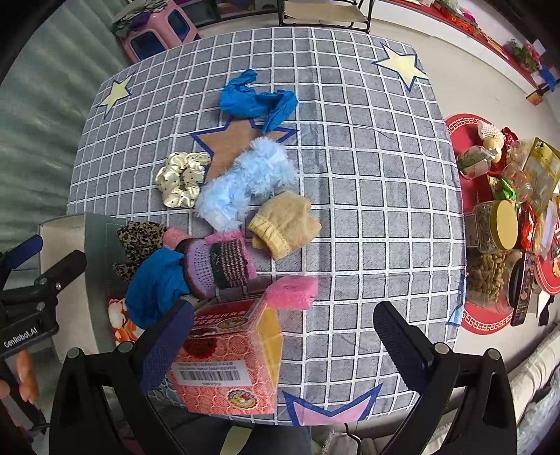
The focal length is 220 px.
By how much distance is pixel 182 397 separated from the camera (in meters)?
0.126

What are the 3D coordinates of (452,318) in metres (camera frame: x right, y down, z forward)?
(0.274, 0.127, 0.249)

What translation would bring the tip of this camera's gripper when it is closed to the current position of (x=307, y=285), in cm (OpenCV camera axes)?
(2.5, 1.1, 9.0)

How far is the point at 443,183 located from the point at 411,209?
81 mm

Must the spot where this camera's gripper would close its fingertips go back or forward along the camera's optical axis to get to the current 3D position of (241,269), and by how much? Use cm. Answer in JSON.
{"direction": "forward", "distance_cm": 8.1}

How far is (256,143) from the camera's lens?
0.239 metres

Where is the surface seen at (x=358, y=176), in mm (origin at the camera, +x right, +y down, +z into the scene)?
(104, -85, 270)

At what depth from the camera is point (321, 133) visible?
10.78 inches

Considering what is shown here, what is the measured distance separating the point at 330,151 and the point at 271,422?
42.8 cm

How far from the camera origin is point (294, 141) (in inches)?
10.90

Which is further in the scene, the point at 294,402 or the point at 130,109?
the point at 130,109

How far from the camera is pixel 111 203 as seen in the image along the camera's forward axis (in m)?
0.291

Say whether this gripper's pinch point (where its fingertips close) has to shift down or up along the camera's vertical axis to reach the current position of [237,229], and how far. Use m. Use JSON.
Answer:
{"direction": "up", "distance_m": 0.048}

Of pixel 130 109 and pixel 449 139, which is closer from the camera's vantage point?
pixel 449 139

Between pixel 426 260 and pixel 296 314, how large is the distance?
19.9 cm

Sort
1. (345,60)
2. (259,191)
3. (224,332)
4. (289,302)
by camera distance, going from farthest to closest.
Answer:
(345,60)
(259,191)
(289,302)
(224,332)

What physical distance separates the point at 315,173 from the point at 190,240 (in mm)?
176

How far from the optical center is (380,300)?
0.863ft

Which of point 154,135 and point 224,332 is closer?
point 224,332

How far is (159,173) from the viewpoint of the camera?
247 millimetres

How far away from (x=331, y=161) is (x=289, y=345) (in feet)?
0.838

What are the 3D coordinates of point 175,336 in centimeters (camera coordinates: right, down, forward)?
(-5.0, 4.5, 8.4)

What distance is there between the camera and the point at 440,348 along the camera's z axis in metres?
0.060

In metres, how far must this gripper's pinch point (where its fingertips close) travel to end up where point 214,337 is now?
0.054

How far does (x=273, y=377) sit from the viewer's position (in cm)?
15.5

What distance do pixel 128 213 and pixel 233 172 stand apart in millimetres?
202

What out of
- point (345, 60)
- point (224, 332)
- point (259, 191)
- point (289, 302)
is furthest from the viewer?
point (345, 60)
